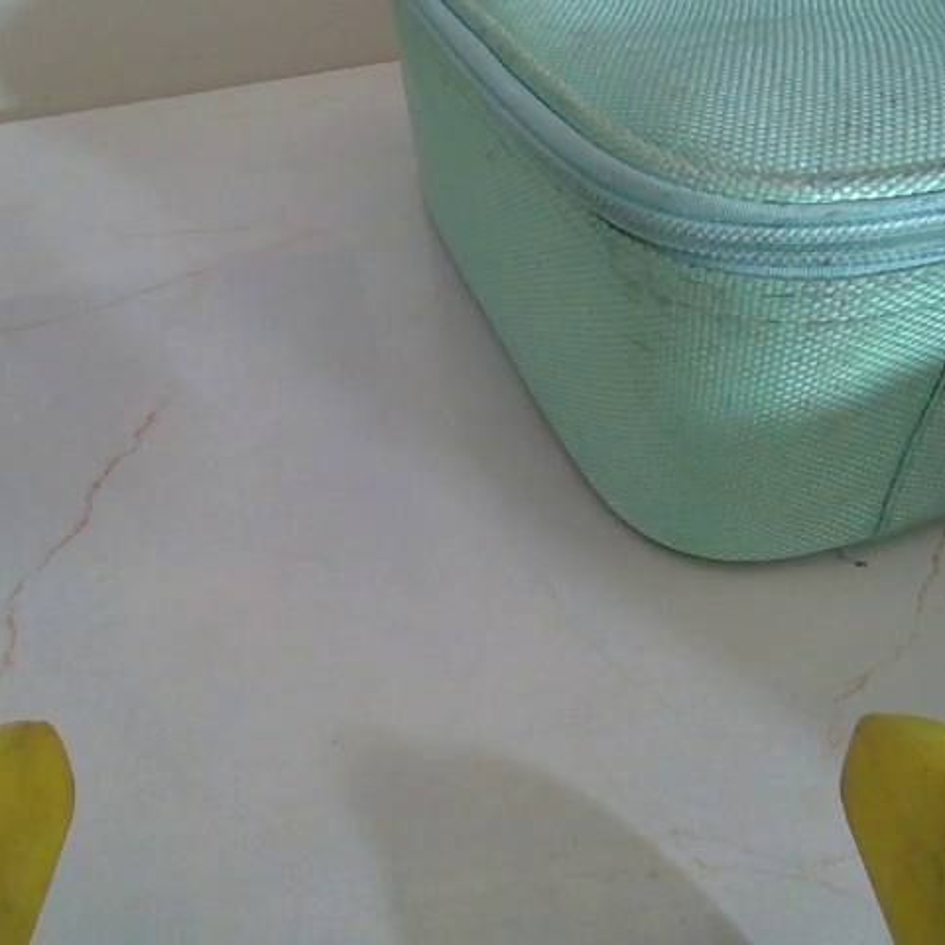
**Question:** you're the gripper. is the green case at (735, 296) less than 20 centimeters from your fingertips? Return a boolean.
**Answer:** True

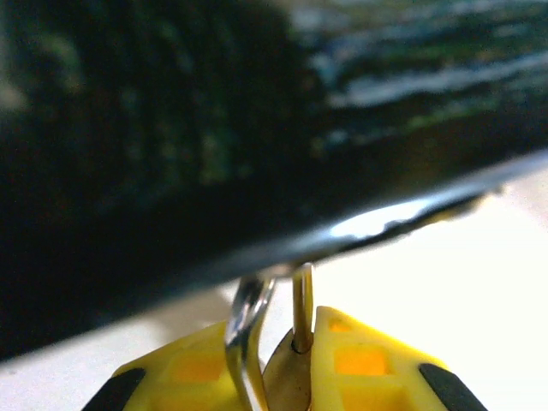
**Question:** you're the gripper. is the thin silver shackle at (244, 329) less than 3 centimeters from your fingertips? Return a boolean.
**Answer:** True

